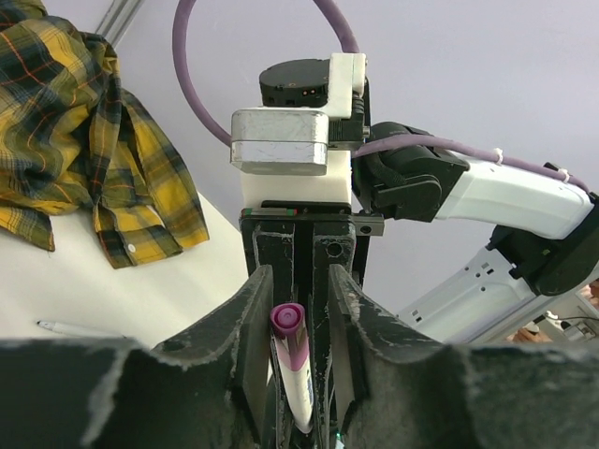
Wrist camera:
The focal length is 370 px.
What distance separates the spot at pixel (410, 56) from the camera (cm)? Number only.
67.9

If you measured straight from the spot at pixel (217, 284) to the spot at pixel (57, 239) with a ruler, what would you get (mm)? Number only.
235

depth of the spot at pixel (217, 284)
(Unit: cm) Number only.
58.6

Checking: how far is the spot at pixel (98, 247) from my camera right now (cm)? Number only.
46.1

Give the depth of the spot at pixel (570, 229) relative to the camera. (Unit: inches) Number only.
14.7

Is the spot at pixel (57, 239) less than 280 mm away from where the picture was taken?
No

